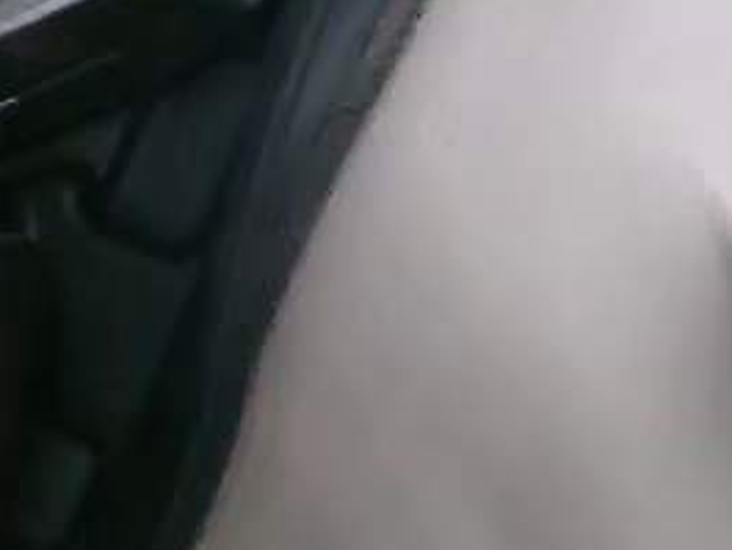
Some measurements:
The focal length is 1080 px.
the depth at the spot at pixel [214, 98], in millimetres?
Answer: Around 96mm
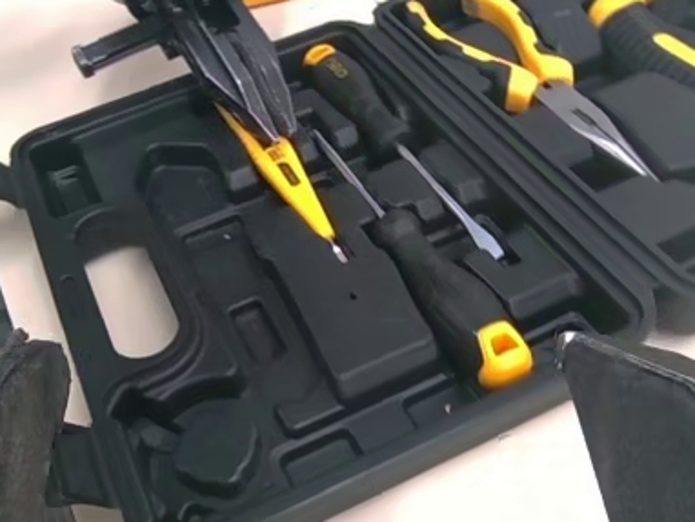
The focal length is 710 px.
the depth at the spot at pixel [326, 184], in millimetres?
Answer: Around 318mm
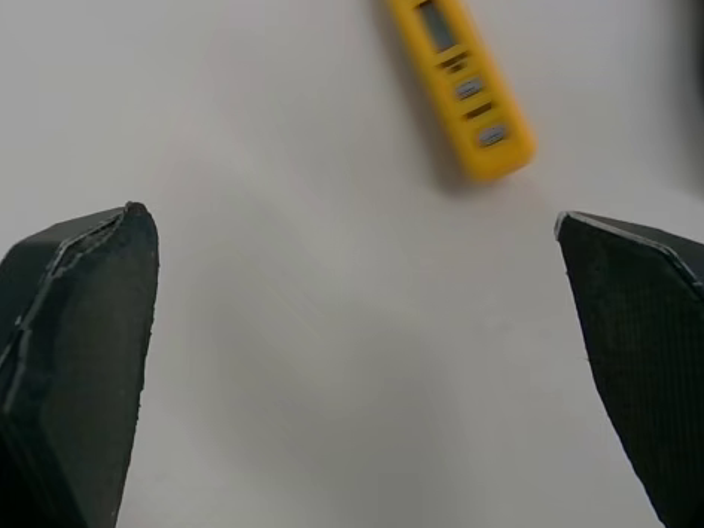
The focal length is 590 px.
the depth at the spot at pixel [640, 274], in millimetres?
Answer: Around 76mm
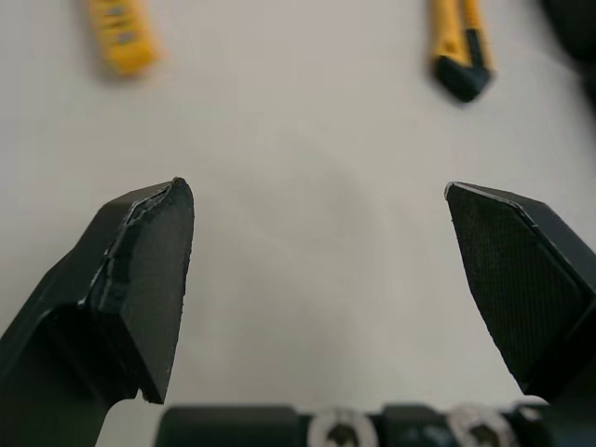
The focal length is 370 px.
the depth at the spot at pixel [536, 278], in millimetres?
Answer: Around 62mm
